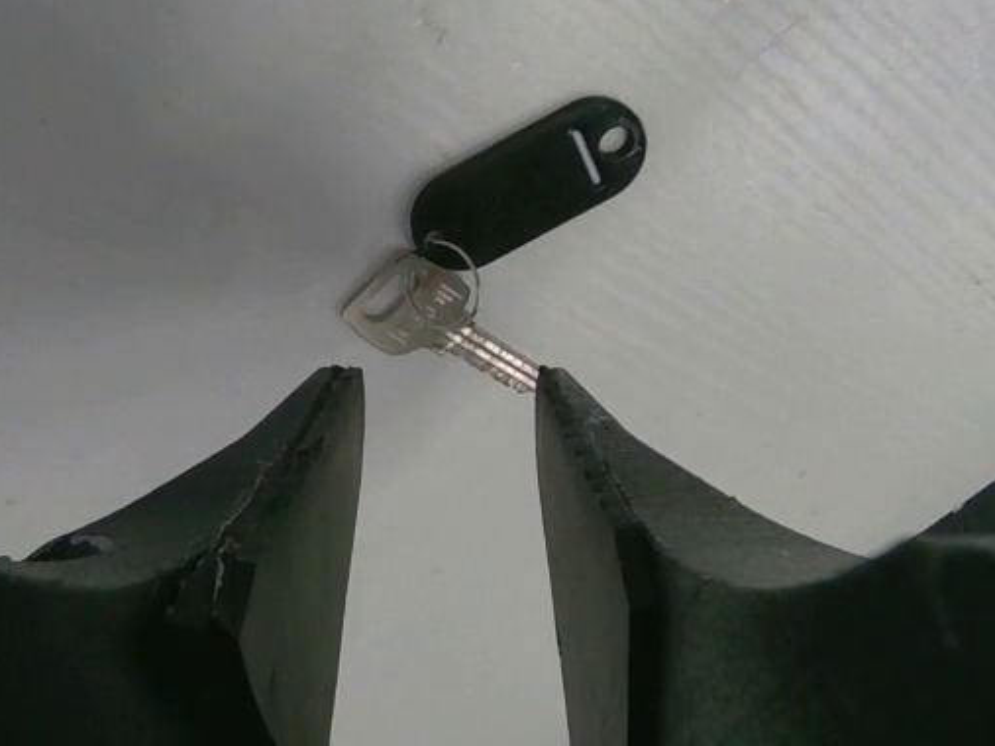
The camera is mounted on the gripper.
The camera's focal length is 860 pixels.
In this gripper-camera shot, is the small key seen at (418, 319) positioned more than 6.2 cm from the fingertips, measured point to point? No
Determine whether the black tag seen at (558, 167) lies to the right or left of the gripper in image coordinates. Right
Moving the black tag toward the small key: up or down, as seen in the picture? Down
